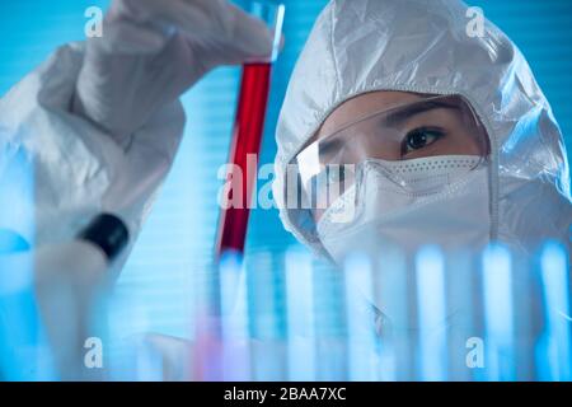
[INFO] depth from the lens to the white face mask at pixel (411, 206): 30.5 in
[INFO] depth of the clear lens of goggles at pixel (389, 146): 31.4 in
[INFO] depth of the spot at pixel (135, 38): 27.4 in
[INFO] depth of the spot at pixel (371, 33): 32.9 in
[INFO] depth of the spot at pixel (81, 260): 25.9 in
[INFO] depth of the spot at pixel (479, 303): 30.3 in
